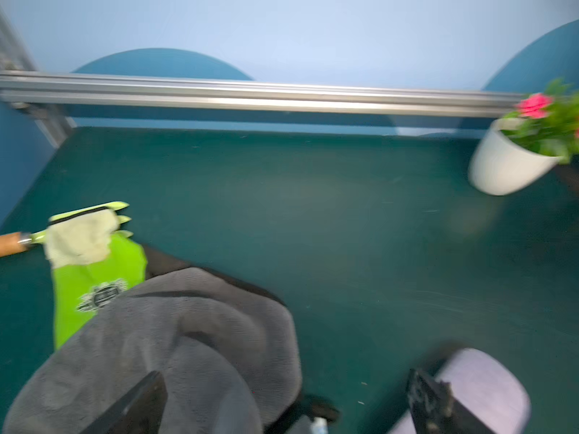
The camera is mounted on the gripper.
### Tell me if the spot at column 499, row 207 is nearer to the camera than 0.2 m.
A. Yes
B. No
B.

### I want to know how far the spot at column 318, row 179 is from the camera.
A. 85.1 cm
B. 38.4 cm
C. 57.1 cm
B.

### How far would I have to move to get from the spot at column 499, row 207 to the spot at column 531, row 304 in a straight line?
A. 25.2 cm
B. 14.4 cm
B.

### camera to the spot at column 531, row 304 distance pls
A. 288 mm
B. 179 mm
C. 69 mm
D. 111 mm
A.

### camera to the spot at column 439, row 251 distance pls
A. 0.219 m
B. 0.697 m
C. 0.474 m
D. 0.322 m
D.

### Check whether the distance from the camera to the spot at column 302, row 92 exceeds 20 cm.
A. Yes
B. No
A.

